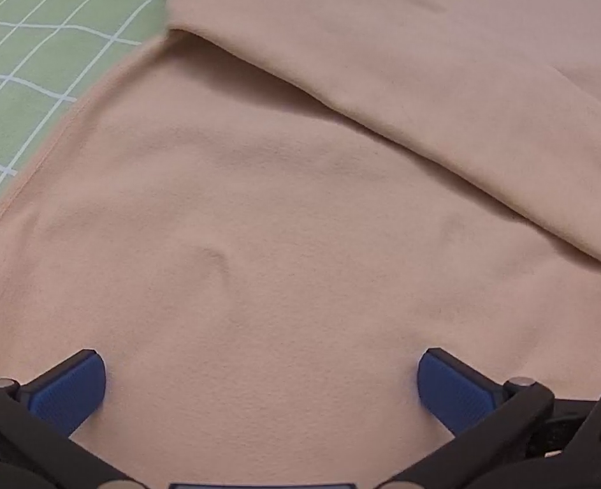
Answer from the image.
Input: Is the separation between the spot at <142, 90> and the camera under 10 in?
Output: Yes.
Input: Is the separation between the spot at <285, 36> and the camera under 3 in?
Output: No.
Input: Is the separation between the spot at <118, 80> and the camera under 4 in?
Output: No.
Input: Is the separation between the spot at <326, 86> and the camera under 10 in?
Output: Yes.
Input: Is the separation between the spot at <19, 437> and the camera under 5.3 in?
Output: Yes.
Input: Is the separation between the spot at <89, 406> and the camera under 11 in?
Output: Yes.
